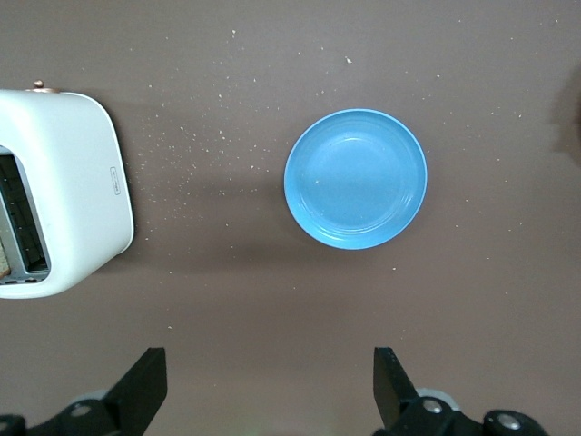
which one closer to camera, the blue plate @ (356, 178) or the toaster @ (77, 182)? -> the toaster
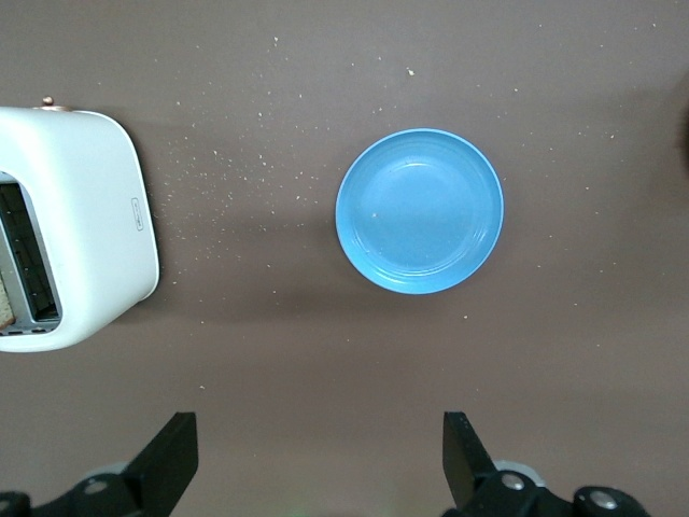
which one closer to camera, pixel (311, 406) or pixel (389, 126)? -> pixel (389, 126)
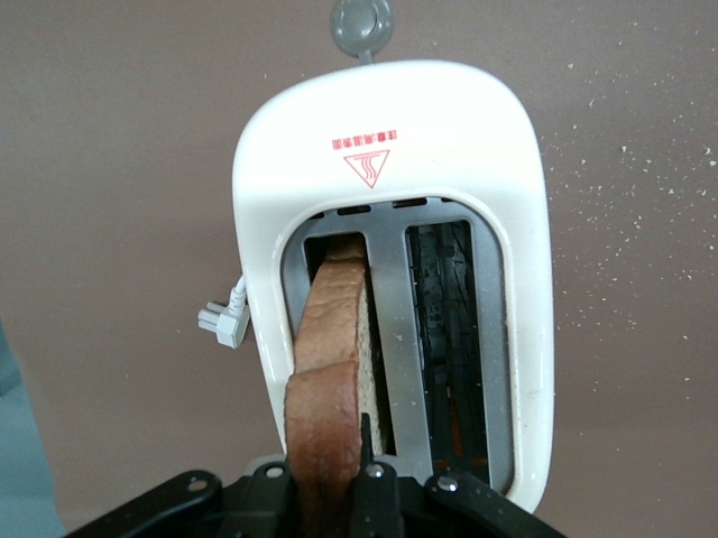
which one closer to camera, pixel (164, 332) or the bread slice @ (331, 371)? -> the bread slice @ (331, 371)
